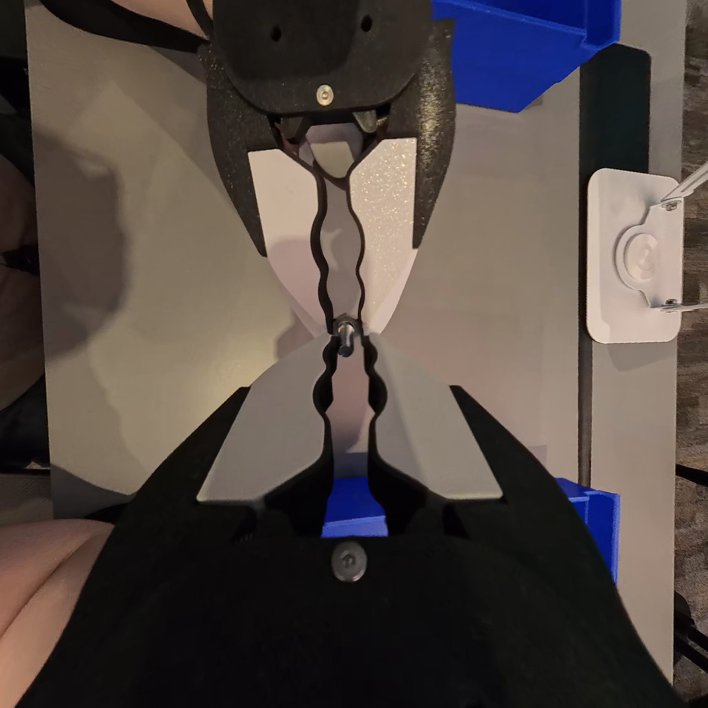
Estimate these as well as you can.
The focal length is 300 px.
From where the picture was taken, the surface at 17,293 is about 29.3 centimetres away.
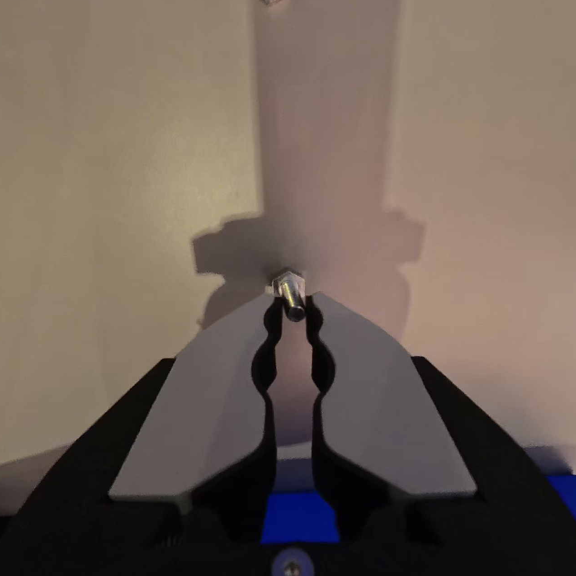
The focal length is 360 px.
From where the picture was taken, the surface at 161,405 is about 8.1 centimetres away.
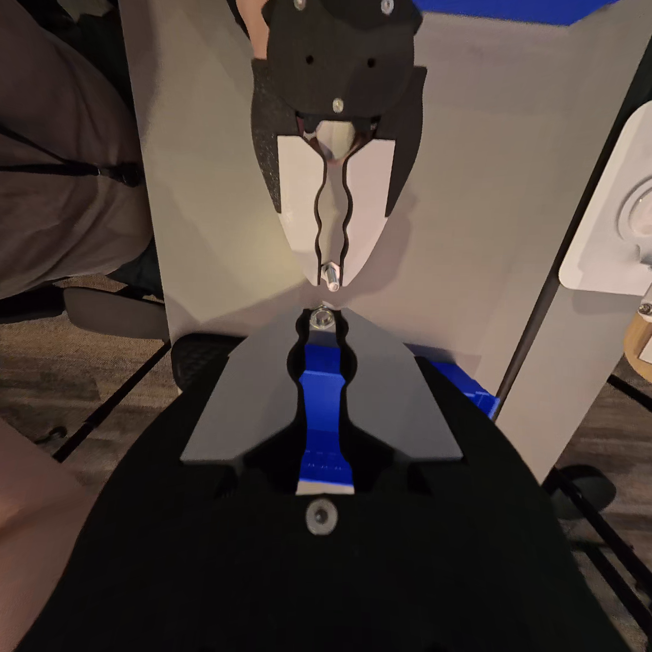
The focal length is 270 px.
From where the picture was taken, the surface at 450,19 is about 29.4 centimetres away.
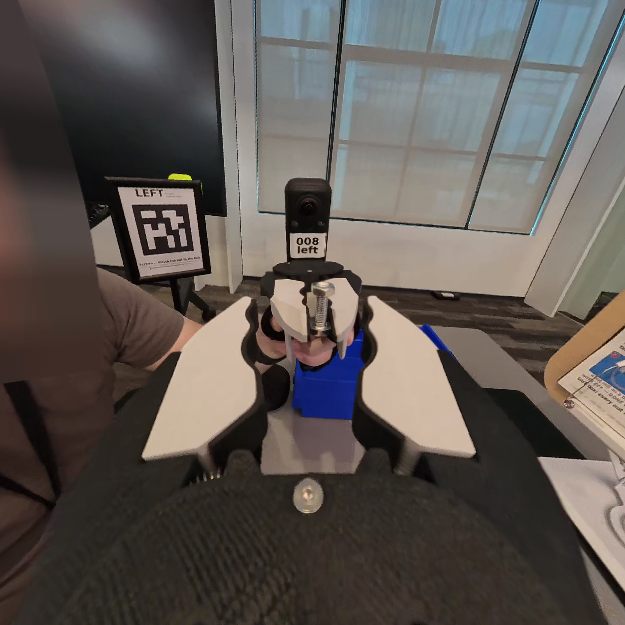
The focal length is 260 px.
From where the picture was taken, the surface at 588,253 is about 267.6 centimetres away.
